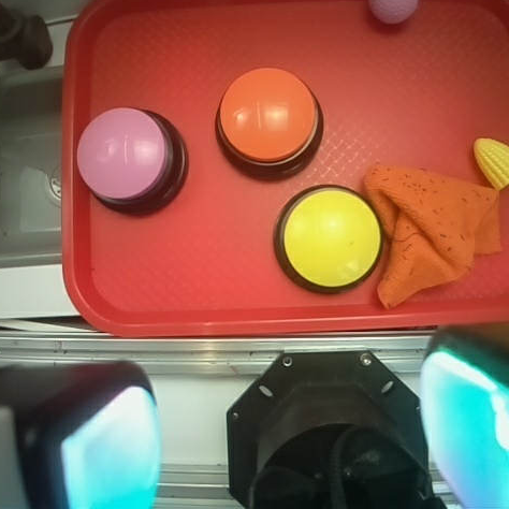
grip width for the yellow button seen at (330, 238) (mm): 81
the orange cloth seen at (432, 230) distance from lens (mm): 252
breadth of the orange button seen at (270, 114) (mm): 78
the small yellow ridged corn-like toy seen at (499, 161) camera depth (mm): 274
